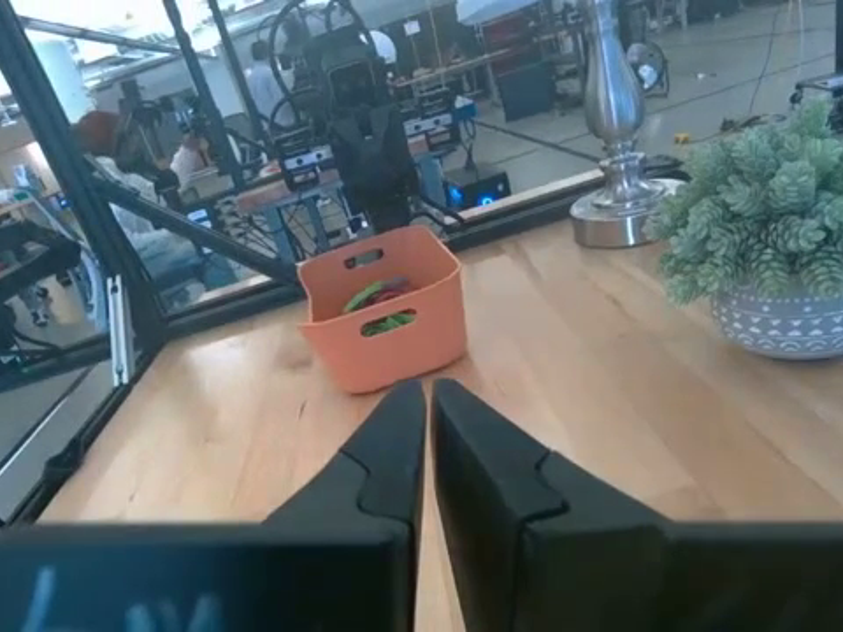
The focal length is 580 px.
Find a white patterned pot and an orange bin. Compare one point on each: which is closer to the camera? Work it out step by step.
White patterned pot: pixel (794, 325), depth ≈ 33.3 cm
Orange bin: pixel (369, 360), depth ≈ 46.8 cm
Depths: 33.3 < 46.8
Closer to the camera: white patterned pot
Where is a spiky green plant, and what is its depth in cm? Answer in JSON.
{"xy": [806, 208], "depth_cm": 30.1}
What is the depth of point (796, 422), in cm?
31.5
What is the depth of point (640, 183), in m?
0.608
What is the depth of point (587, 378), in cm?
41.3
